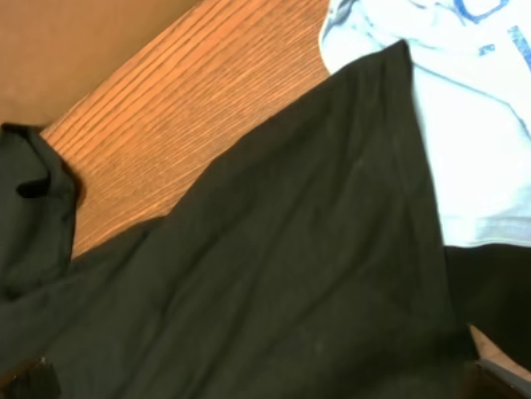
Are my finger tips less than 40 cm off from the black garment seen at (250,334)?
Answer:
yes
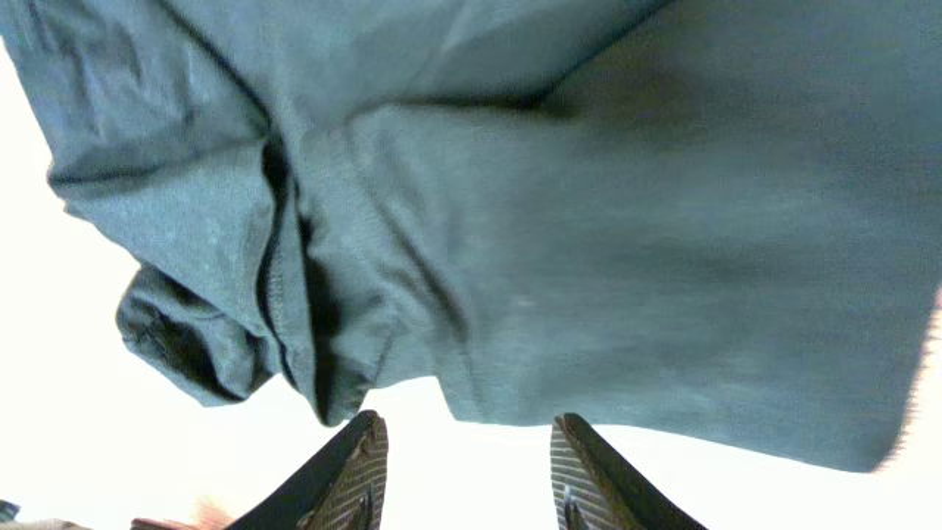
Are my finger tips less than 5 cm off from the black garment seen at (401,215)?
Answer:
no
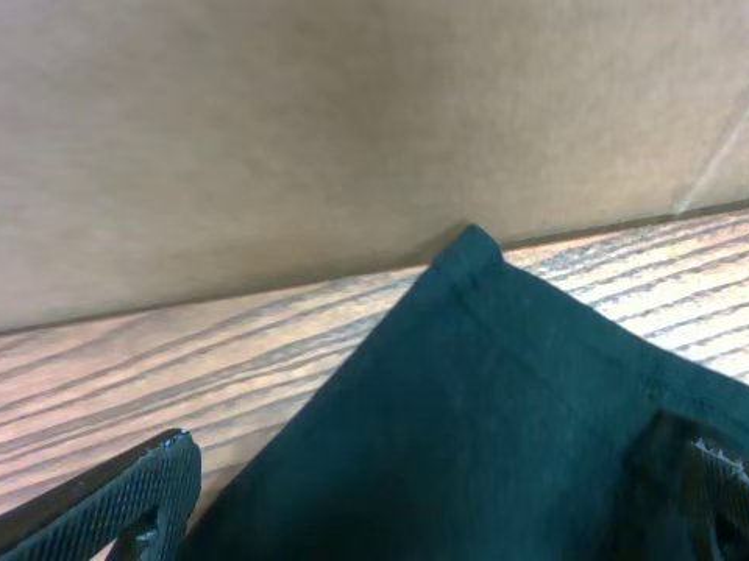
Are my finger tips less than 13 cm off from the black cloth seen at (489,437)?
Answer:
yes
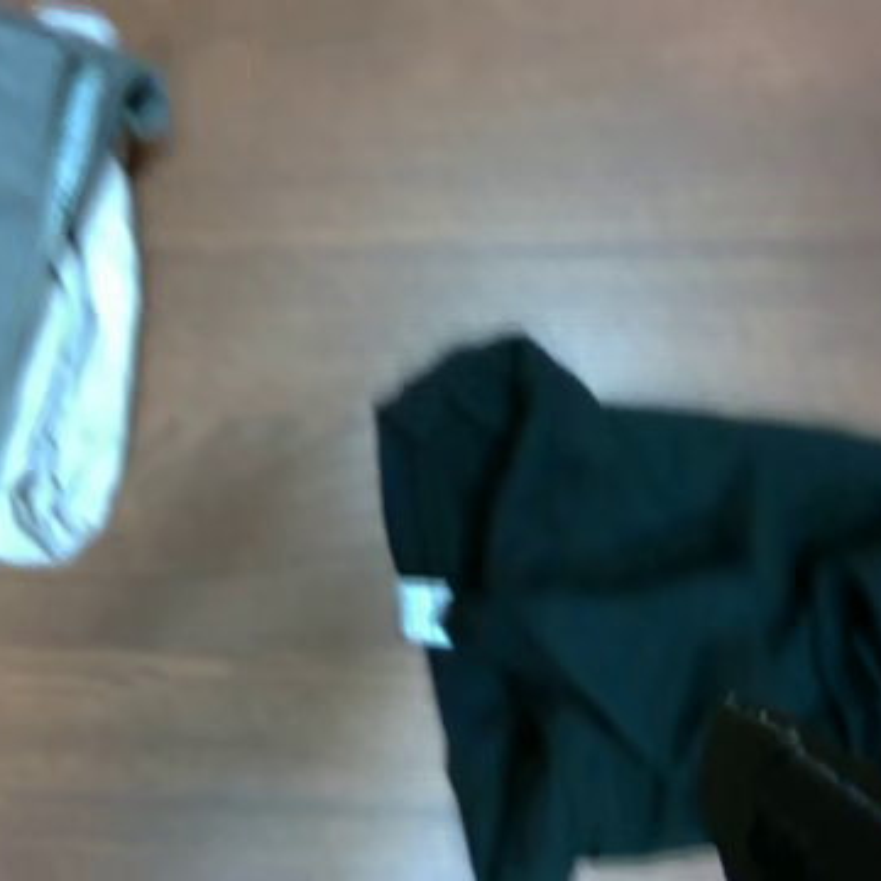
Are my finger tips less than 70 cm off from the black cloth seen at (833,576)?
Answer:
yes
